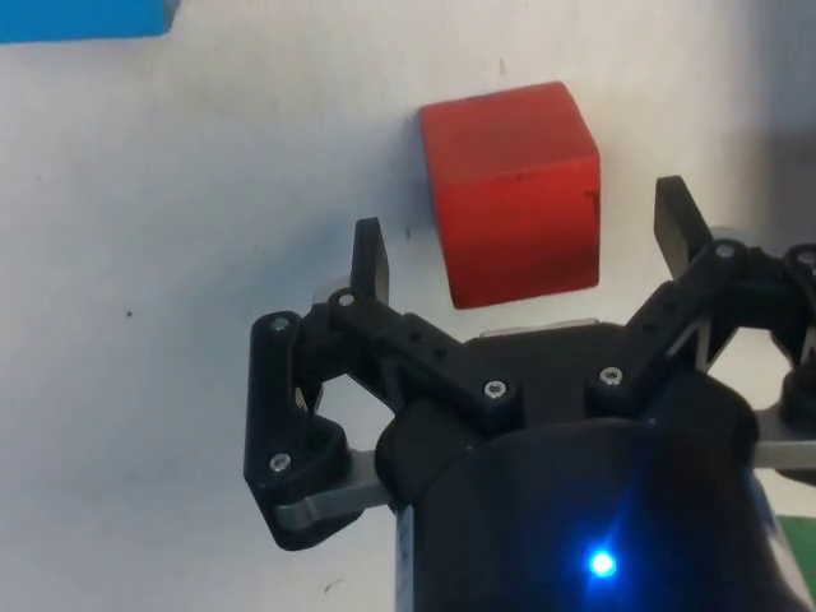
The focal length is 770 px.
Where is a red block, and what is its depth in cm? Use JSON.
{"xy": [513, 191], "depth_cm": 22.0}
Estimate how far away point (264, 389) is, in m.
0.160
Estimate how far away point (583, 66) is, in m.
0.253
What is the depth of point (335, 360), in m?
0.177
